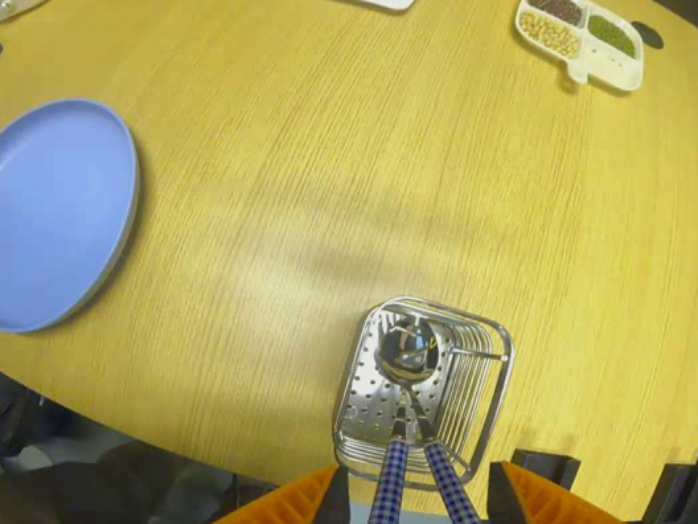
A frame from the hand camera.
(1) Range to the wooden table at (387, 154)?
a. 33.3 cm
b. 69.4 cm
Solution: a
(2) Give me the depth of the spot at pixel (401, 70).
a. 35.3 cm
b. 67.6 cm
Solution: a
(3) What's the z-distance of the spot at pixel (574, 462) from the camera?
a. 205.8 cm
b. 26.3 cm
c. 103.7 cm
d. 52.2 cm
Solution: b
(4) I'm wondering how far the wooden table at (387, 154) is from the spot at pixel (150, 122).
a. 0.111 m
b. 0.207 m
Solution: b
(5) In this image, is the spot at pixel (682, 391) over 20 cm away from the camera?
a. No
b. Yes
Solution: b
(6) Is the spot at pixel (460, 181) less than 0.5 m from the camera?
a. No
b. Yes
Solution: b
